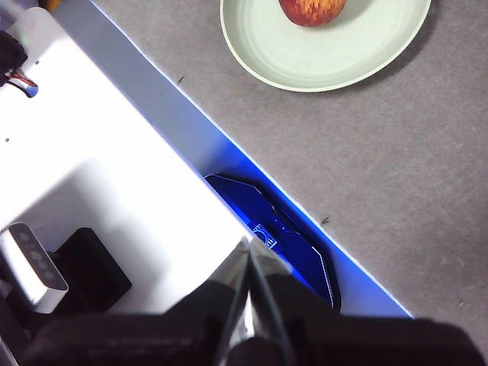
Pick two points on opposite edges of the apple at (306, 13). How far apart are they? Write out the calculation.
Physical span ≈ 4.9 cm
Opposite edges: (285, 13), (338, 13)
Span in pixels = 338 - 285 = 53 px
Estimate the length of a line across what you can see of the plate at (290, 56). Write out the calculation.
Physical span ≈ 16.7 cm
Opposite edges: (228, 46), (406, 46)
Span in pixels = 406 - 228 = 178 px
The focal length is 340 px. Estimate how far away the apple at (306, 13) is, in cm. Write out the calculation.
Distance = focal length · physical span / span in pixels = 340 · 4.9 / 53 = 31.4 cm
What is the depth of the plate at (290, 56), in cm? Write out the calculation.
Distance = focal length · physical span / span in pixels = 340 · 16.7 / 178 = 31.9 cm
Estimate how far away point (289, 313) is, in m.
0.080
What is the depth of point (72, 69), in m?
0.419
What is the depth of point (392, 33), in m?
0.322
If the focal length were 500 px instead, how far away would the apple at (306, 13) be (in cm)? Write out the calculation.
Distance = focal length · physical span / span in pixels = 500 · 4.9 / 53 = 46.2 cm
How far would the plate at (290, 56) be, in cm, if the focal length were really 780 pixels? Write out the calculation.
Distance = focal length · physical span / span in pixels = 780 · 16.7 / 178 = 73.2 cm
